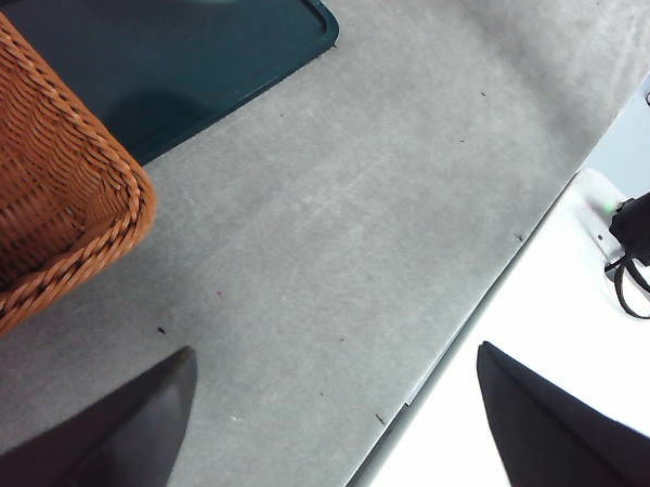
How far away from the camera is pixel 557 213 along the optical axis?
47.7cm

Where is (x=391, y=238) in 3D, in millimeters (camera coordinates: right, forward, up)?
(55, 401, 4)

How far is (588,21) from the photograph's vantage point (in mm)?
637

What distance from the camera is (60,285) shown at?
9.77 inches

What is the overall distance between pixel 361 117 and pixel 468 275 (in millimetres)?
168

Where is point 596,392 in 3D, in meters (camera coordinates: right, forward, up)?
(0.229, 0.412, -0.126)

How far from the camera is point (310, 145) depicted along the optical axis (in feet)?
1.33

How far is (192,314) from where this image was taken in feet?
1.06

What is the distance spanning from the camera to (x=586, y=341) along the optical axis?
42.9 cm

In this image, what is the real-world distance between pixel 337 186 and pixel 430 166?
10.0 centimetres

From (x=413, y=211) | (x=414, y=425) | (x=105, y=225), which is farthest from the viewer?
(x=413, y=211)

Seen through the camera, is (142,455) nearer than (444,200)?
Yes

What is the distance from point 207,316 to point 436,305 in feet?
0.59

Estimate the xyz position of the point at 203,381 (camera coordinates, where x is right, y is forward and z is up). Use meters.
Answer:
(-0.076, 0.312, -0.087)

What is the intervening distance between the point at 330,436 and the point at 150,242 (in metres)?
0.18

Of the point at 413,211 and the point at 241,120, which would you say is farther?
the point at 413,211

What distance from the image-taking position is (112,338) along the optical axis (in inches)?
11.93

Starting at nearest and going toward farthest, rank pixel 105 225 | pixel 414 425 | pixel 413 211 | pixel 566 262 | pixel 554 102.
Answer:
1. pixel 105 225
2. pixel 414 425
3. pixel 413 211
4. pixel 566 262
5. pixel 554 102

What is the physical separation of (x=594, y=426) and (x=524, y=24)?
2.003ft

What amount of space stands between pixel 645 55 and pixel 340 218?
21.73 inches

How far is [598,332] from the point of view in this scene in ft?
1.43

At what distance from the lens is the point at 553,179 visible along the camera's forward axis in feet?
1.63

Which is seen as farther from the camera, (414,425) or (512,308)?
(512,308)
